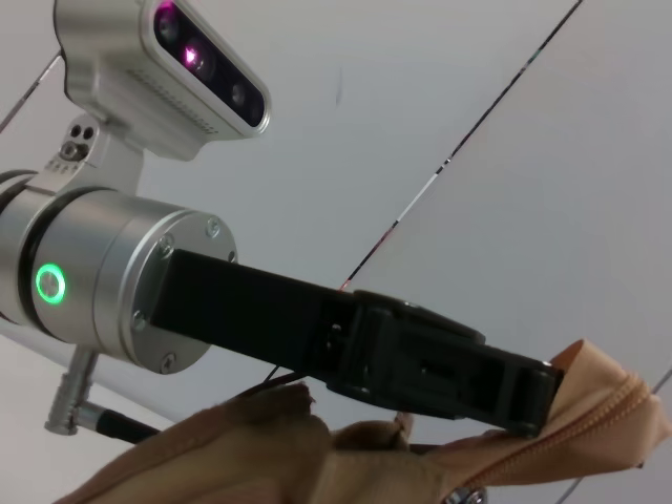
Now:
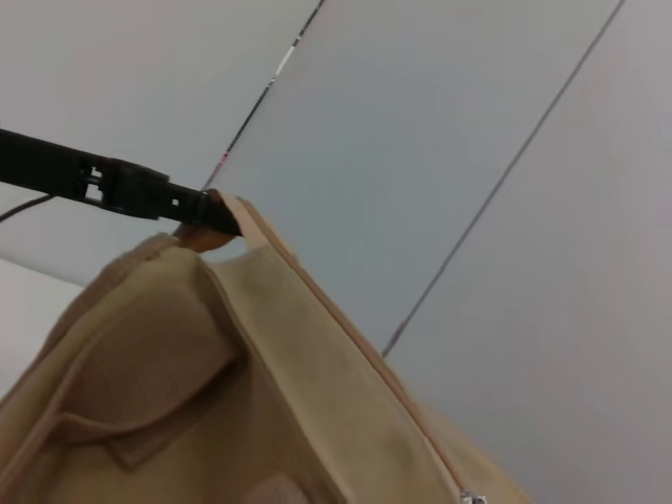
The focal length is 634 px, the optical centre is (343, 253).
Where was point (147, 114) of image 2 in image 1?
[269, 252]
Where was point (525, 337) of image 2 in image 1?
out of view
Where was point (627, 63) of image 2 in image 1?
out of view
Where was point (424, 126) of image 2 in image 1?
[569, 304]
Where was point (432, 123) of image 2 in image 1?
[579, 302]
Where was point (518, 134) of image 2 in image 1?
out of view
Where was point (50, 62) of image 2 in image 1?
[183, 196]
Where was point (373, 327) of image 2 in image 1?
out of view
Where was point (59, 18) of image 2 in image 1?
[197, 156]
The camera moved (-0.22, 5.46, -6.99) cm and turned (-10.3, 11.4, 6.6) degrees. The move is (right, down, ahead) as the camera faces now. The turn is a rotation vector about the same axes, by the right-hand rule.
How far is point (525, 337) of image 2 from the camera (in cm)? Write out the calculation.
Match in image 1: out of view, so can't triangulate
Depth ≈ 49.3 cm
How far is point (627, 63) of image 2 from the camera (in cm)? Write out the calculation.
Match in image 1: out of view, so can't triangulate
Depth ≈ 51.9 cm
